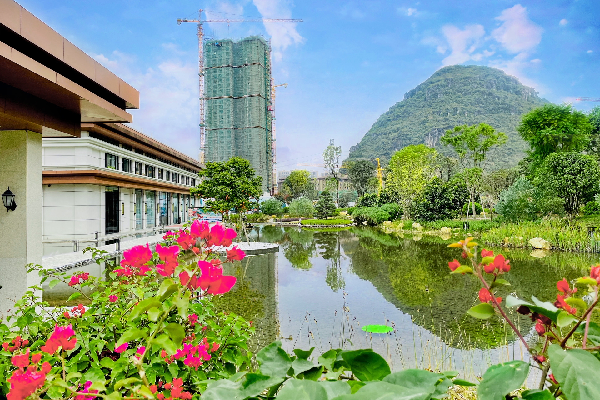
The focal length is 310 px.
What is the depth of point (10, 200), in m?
4.047
